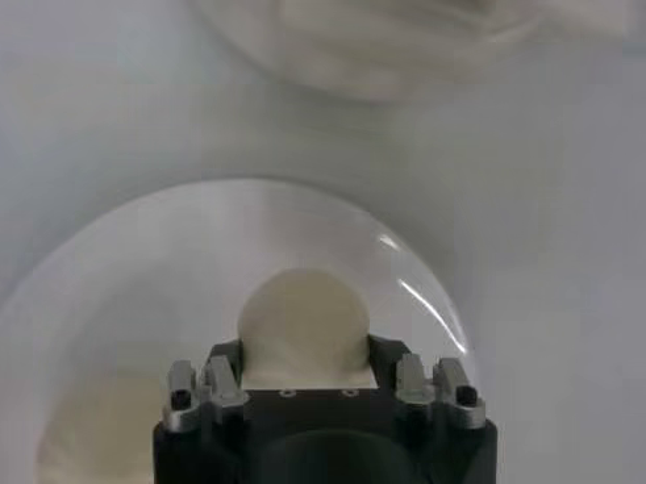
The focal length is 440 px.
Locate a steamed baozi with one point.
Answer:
[303, 320]

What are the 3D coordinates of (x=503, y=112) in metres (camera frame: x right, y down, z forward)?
(0.135, -0.098, 0.340)

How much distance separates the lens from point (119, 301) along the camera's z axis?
24.2cm

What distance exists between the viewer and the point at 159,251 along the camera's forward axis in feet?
0.808

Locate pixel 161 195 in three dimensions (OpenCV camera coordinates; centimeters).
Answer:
(-9.2, -2.6, 24.0)

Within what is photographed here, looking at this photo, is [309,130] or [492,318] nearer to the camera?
[309,130]

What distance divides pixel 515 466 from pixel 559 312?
0.399ft

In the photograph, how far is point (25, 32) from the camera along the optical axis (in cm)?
24.1

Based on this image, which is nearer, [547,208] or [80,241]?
[80,241]

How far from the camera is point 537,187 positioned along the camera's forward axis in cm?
34.7

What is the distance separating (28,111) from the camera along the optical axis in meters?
0.240

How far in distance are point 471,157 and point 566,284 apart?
0.127 m

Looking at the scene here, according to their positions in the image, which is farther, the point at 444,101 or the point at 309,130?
the point at 444,101

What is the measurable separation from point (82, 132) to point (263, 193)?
0.378ft

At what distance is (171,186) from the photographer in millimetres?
264

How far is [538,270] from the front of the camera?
1.132 feet

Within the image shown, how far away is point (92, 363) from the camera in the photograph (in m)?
0.239

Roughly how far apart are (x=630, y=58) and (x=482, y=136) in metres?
0.159
